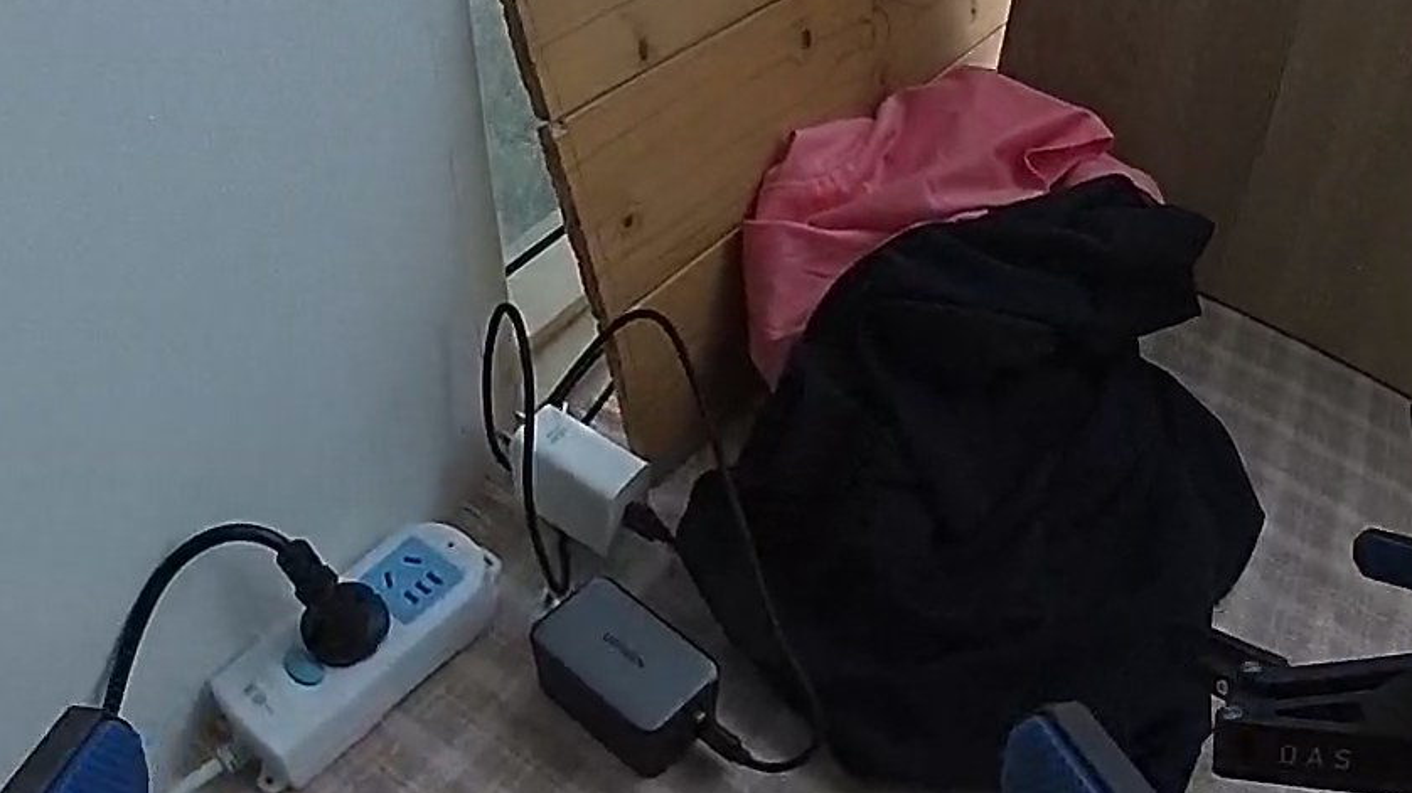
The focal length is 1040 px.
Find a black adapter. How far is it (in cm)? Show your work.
Position in the image: (627, 674)
Opposite edges: (549, 607), (699, 738)
Apparent size = sqrt((699 - 549)^2 + (738 - 607)^2) = 199 px
True size ≈ 7.2 cm
Depth = focal length * true size / apparent size = 1040 * 7.2 / 199 = 37.6 cm
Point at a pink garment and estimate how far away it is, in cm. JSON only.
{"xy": [914, 194], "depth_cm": 42.5}
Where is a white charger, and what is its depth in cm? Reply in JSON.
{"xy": [585, 480], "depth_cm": 40.7}
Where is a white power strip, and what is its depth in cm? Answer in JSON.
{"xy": [314, 726], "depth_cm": 35.5}
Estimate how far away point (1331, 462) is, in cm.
43.5
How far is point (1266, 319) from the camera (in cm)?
51.6
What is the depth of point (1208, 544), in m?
0.364
